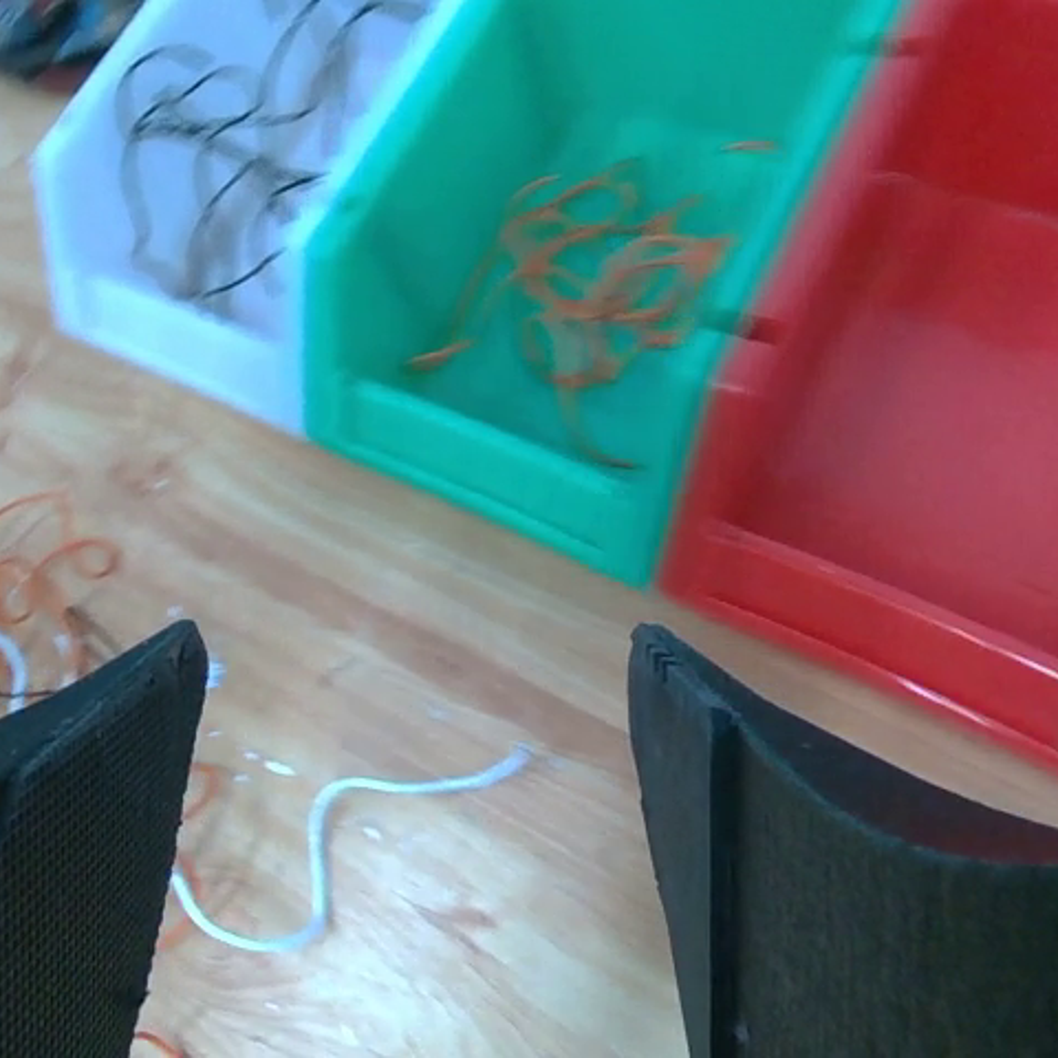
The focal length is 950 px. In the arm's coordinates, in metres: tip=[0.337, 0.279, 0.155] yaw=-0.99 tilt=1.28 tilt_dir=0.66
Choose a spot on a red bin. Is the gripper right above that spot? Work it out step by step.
Red bin: pixel (1012, 501)
Spot straight below the gripper: (567, 776)
Offset right in the image: about 0.132 m
Offset up in the image: about 0.070 m
Image right, in the arm's axes = (cos(yaw), sin(yaw)) = (cos(-0.99), sin(-0.99)) = (0.549, -0.836)
Image up, in the arm's axes = (-sin(yaw), cos(yaw)) = (0.836, 0.549)
Move = offset right * image right + offset up * image up = 0.132 * (0.549, -0.836) + 0.070 * (0.836, 0.549) = (0.131, -0.072) m
Target = tip + move = (0.337, 0.279) + (0.131, -0.072) = (0.468, 0.207) m
Distance to move = sqrt(0.131^2 + (-0.072)^2) = 0.149 m
Lined up (within 0.02 m)? 0.149 >= 0.02, so no
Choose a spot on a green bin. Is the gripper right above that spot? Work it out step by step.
Green bin: pixel (565, 87)
Spot straight below the gripper: (567, 776)
Offset right in the image: about 0.016 m
Offset up in the image: about 0.231 m
Image right, in the arm's axes = (cos(yaw), sin(yaw)) = (cos(-0.99), sin(-0.99)) = (0.549, -0.836)
Image up, in the arm's axes = (-sin(yaw), cos(yaw)) = (0.836, 0.549)
Move = offset right * image right + offset up * image up = 0.016 * (0.549, -0.836) + 0.231 * (0.836, 0.549) = (0.202, 0.113) m
Target = tip + move = (0.337, 0.279) + (0.202, 0.113) = (0.539, 0.392) m
Distance to move = sqrt(0.202^2 + 0.113^2) = 0.231 m
Lined up (within 0.02 m)? 0.231 >= 0.02, so no
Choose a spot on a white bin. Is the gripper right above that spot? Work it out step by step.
White bin: pixel (221, 342)
Spot straight below the gripper: (567, 776)
Offset right in the image: about -0.102 m
Offset up in the image: about 0.139 m
Image right, in the arm's axes = (cos(yaw), sin(yaw)) = (cos(-0.99), sin(-0.99)) = (0.549, -0.836)
Image up, in the arm's axes = (-sin(yaw), cos(yaw)) = (0.836, 0.549)
Move = offset right * image right + offset up * image up = -0.102 * (0.549, -0.836) + 0.139 * (0.836, 0.549) = (0.060, 0.162) m
Target = tip + move = (0.337, 0.279) + (0.060, 0.162) = (0.397, 0.441) m
Distance to move = sqrt(0.060^2 + 0.162^2) = 0.173 m
Lined up (within 0.02 m)? 0.173 >= 0.02, so no
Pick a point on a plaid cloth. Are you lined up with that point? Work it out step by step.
Plaid cloth: pixel (20, 49)
Spot straight below the gripper: (567, 776)
Offset right in the image: about -0.239 m
Offset up in the image: about 0.340 m
Image right, in the arm's axes = (cos(yaw), sin(yaw)) = (cos(-0.99), sin(-0.99)) = (0.549, -0.836)
Image up, in the arm's axes = (-sin(yaw), cos(yaw)) = (0.836, 0.549)
Move = offset right * image right + offset up * image up = -0.239 * (0.549, -0.836) + 0.340 * (0.836, 0.549) = (0.153, 0.386) m
Target = tip + move = (0.337, 0.279) + (0.153, 0.386) = (0.490, 0.665) m
Distance to move = sqrt(0.153^2 + 0.386^2) = 0.415 m
Lined up (within 0.02 m)? 0.415 >= 0.02, so no
